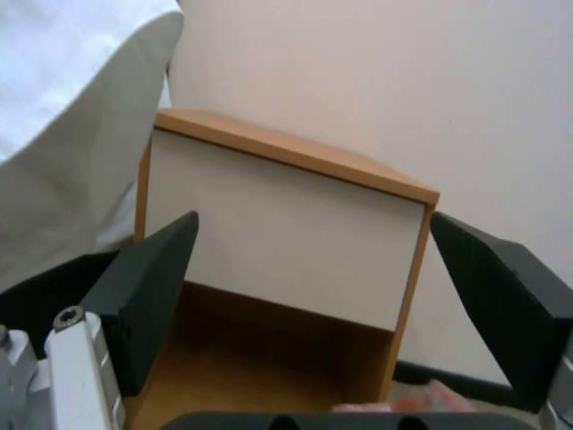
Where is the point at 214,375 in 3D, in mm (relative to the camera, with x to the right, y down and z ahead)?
(-145, 238, 578)

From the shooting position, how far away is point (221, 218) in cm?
37.9

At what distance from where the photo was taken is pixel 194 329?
0.67 m

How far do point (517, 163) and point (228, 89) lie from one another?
714mm

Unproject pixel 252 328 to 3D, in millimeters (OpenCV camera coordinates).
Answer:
(-88, 210, 729)

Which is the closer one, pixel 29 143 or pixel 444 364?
pixel 29 143

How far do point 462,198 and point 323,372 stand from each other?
0.47 meters

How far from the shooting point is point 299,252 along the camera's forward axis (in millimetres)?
389

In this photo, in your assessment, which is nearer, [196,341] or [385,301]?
[385,301]

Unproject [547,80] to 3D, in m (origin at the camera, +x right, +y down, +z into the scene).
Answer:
(0.608, -0.238, 0.670)

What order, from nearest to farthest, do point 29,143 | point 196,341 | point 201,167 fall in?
point 29,143
point 201,167
point 196,341

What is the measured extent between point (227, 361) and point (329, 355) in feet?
0.80

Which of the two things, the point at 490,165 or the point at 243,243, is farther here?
the point at 490,165

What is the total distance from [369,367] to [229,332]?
1.130 feet

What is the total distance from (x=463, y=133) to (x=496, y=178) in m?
0.12

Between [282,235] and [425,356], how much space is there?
2.062ft

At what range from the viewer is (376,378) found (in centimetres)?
45.5

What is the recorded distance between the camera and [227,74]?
2.203ft

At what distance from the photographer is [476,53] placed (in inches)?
26.03

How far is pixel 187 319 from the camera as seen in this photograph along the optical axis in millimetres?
689

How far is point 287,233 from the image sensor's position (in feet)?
1.26

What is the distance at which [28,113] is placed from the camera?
0.11m

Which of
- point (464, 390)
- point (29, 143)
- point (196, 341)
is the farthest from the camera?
point (464, 390)
